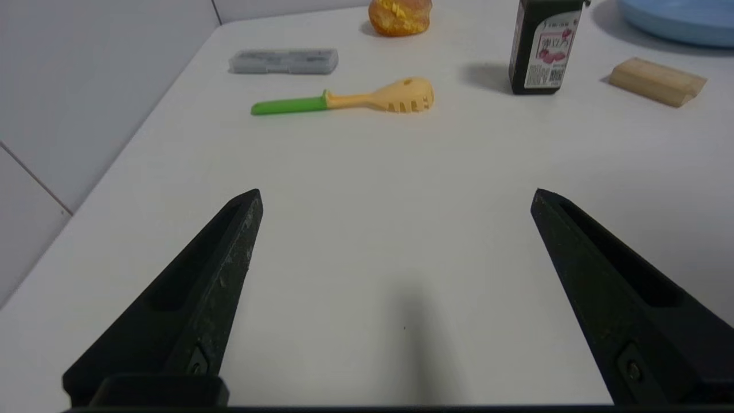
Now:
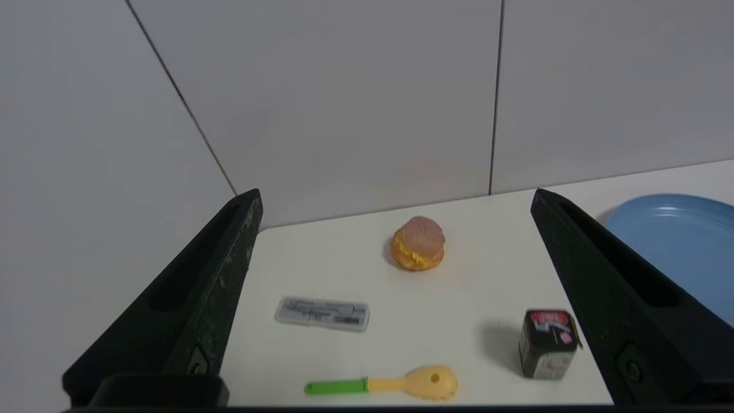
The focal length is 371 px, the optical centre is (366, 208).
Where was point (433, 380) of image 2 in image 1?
[405, 83]
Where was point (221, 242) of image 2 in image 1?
on the gripper
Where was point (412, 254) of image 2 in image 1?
[391, 7]
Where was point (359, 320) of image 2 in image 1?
[324, 59]
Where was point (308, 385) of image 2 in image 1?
[256, 106]
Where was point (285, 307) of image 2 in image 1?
[242, 57]
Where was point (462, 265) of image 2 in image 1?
[450, 33]
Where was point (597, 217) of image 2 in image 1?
[607, 0]
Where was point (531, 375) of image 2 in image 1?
[521, 87]
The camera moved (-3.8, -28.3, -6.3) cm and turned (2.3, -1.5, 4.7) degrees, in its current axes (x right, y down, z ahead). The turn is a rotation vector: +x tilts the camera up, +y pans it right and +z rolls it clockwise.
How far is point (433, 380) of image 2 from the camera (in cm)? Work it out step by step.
Match in image 1: (405, 83)
Lens distortion: small
Without the rotation = (405, 83) rotated by (-2.3, 1.5, -4.7) degrees = (405, 96)
Parallax in y = 96 - 380 = -284 px
Pixels from centre = 96 - 208 = -112 px
Depth = (focal length * move down - pixels from centre * move ahead) / parallax = (371 * (-28.3) - (-112) * (-6.3)) / (-284) = (-10499.3 - 705.6) / (-284) = -11204.9 / (-284) = 39.5 cm
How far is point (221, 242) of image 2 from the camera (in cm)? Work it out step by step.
Match in image 1: it moves with the camera, so can't triangulate
Depth ≈ 9.5 cm
